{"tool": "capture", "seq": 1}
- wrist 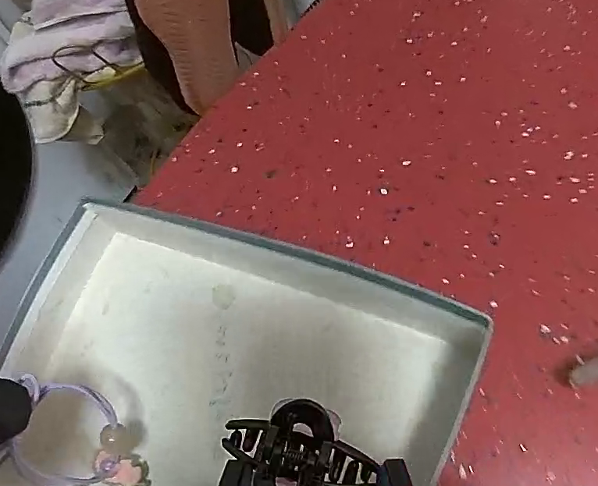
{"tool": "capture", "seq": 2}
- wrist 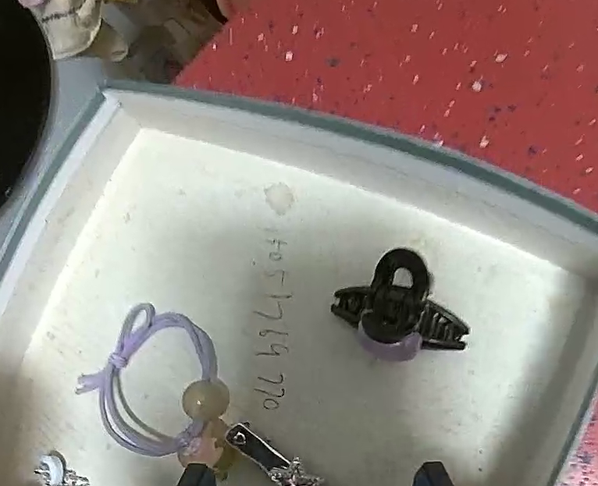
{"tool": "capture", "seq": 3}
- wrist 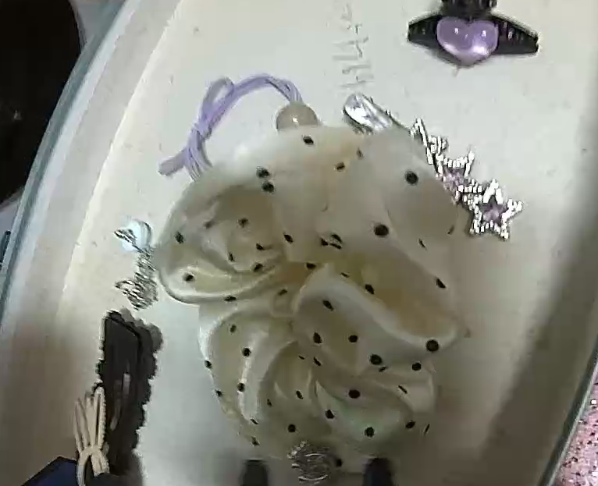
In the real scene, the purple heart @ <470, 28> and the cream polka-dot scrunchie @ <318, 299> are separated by 10.0 cm, point to point.
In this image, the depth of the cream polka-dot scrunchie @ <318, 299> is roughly 9.6 cm.
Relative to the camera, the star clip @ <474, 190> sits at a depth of 13.6 cm.
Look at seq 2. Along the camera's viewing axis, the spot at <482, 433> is 12.7 cm out.
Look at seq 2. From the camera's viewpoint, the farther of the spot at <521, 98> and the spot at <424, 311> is the spot at <521, 98>.
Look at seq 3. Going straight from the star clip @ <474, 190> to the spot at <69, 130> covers 16.4 cm.
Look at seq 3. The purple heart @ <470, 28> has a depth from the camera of 13.2 cm.
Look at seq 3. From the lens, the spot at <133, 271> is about 18.6 cm away.
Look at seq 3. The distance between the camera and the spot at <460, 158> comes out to 13.9 cm.
